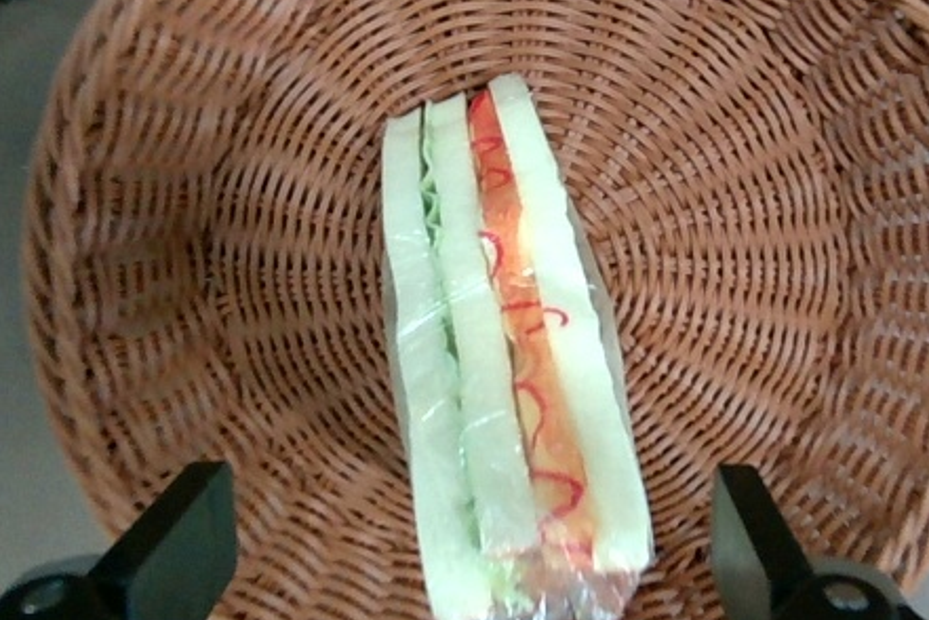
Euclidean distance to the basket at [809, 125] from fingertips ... 6.8 in.
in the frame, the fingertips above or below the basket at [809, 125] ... Below.
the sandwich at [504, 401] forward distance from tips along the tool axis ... 1.0 in.
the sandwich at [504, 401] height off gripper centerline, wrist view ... 0.3 in up.
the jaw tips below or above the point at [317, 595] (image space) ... Above.
